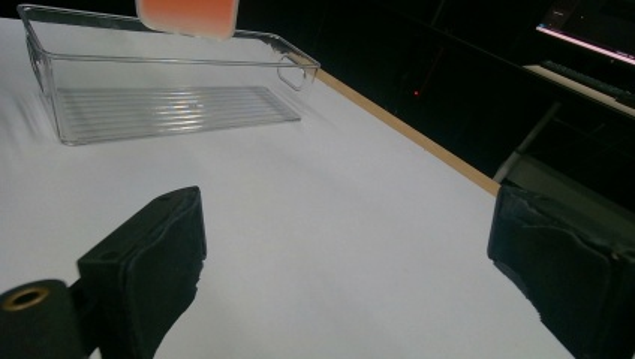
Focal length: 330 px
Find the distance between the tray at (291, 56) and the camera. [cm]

40.3 centimeters

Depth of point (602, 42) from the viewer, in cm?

119.9 centimeters

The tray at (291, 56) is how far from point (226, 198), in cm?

22.4 centimeters

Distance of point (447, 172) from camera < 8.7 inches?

no

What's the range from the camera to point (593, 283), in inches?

2.4 inches

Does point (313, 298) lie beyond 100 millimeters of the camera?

yes

